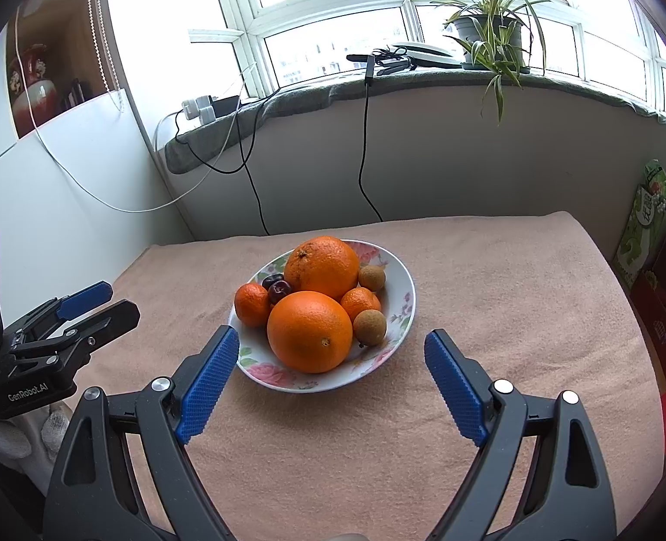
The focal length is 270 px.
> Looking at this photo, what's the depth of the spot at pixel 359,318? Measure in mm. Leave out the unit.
201
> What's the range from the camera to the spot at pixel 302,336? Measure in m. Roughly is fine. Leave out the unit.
0.18
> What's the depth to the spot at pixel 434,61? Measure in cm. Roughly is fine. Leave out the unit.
46
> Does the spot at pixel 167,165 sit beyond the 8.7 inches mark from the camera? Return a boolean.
True
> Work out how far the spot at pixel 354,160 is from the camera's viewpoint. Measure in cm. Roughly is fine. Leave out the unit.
44
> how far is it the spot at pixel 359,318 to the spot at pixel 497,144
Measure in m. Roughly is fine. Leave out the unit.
0.40
